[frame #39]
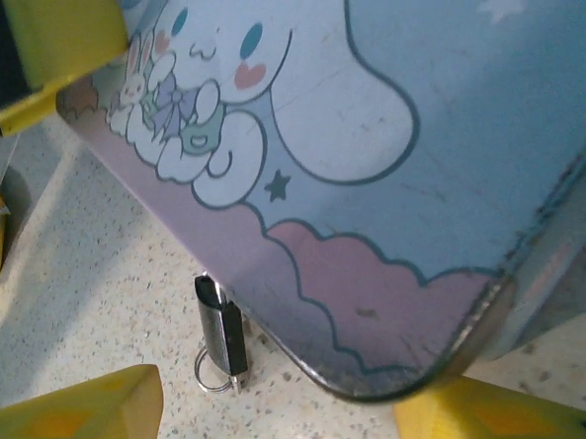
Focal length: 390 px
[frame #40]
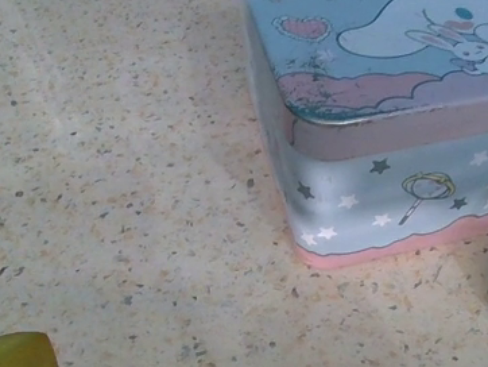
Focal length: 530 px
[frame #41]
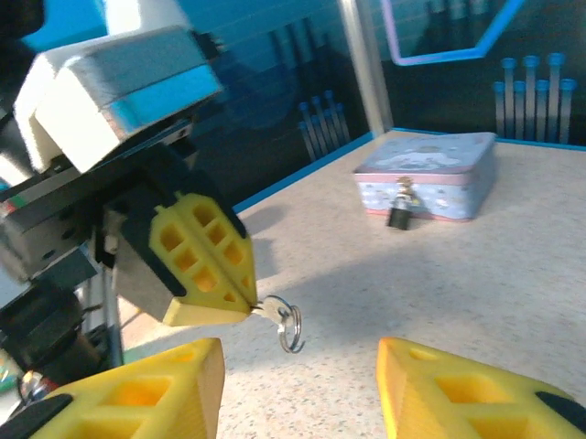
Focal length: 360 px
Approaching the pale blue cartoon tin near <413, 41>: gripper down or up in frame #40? up
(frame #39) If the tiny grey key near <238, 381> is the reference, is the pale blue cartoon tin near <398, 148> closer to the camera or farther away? closer
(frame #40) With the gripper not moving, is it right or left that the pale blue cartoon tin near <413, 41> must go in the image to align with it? left
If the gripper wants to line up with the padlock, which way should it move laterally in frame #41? right
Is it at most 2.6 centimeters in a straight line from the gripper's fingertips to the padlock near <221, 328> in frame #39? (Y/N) N
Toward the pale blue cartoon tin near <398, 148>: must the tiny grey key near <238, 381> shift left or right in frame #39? right
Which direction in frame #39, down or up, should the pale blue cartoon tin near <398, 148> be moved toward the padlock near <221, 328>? down
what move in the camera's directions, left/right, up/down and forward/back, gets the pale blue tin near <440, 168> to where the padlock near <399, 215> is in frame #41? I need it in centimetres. left by 4.3, down by 6.1 and forward by 3.7
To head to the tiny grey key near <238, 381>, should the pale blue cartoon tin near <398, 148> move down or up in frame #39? down
